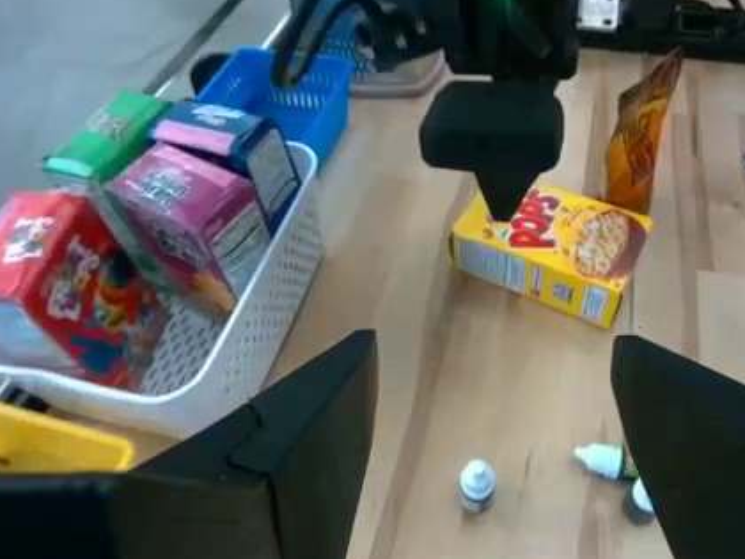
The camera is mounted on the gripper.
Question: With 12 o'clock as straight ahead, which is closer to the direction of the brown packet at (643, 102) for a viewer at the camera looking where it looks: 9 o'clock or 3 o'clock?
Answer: 3 o'clock

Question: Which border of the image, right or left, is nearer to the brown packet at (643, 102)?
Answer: right

